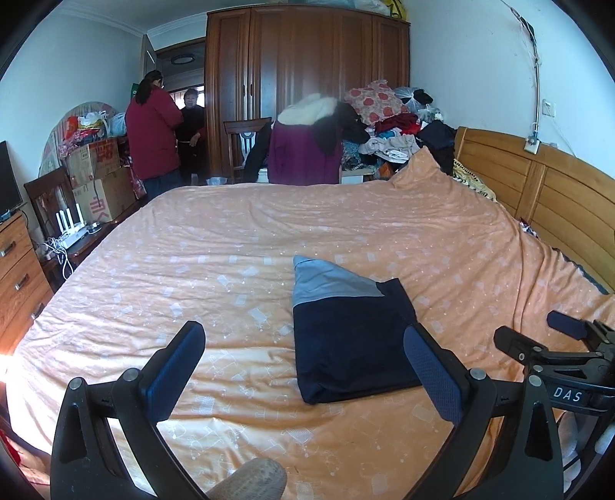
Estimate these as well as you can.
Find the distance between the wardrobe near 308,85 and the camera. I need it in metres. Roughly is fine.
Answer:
Approximately 1.81 m
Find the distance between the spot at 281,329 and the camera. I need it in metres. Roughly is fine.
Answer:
Approximately 0.48 m
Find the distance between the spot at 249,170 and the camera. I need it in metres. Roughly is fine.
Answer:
Approximately 1.75 m
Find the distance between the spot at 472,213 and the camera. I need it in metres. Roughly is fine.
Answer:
Approximately 0.82 m
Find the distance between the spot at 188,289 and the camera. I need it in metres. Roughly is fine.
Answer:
Approximately 0.56 m
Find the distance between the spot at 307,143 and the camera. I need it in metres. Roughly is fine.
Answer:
Approximately 1.53 m
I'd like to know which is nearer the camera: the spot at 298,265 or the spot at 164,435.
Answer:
The spot at 164,435
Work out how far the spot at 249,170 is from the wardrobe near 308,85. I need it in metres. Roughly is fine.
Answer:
Approximately 1.05 m
